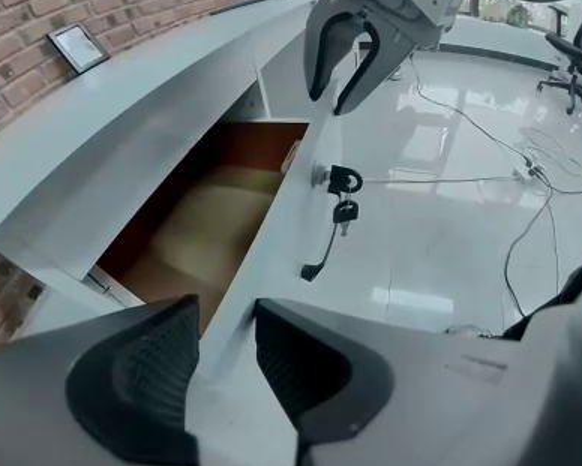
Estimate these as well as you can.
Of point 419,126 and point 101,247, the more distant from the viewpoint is point 419,126.
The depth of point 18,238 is 2.4 inches.
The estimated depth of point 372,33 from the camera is 6.2 inches.
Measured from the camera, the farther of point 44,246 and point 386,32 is point 386,32.
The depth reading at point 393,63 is 6.6 inches.
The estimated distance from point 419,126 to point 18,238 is 59.0 inches.
